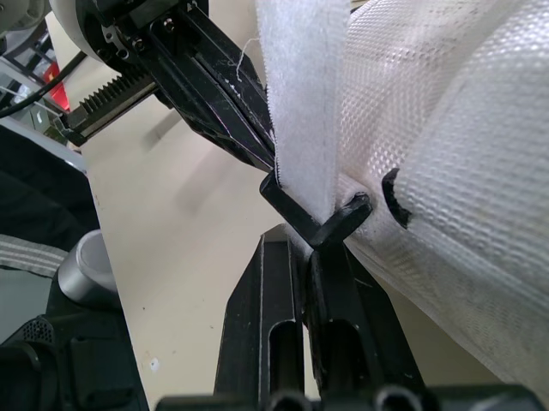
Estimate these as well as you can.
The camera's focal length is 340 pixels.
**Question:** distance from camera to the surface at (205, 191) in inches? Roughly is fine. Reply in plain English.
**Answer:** About 7 in from the camera.

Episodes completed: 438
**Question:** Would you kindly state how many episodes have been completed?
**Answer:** 438 episodes.

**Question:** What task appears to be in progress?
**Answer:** A strap appears to be being threaded through a buckle or loop.

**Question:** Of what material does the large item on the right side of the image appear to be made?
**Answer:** White woven or mesh fabric.

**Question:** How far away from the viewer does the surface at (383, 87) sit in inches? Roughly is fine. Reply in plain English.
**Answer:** It's about 3 in away.

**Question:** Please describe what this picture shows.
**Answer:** Black gripper jaws hold a black loop with a white strap passing through it, beside a white textured fabric item on a pale table, with another black mechanical arm nearby.

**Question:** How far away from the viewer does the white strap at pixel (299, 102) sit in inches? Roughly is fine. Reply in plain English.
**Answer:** The depth is 2 in.

